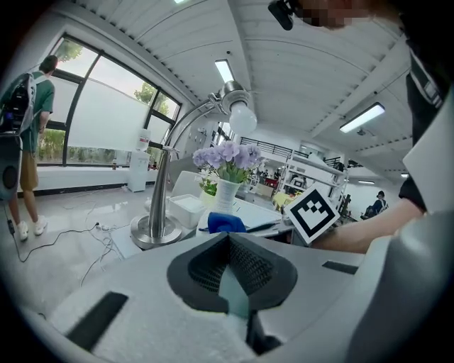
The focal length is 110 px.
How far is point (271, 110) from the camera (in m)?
2.520
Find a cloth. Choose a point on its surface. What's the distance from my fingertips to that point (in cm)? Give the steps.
Where the fingertips would meet: at (234, 229), depth: about 11.0 cm
Cloth: at (220, 222), depth: about 21.3 cm
Ahead = object depth - fingertip depth = 21.3 - 11.0 = 10.3 cm
Right of the fingertips: about -2.3 cm
Down from the fingertips: about 3.4 cm
Distance = sqrt(ahead^2 + right^2 + down^2) = sqrt(10.3^2 + (-2.3)^2 + 3.4^2) = 11.1 cm
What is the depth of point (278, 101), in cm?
208.2
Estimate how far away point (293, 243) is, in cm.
13.0
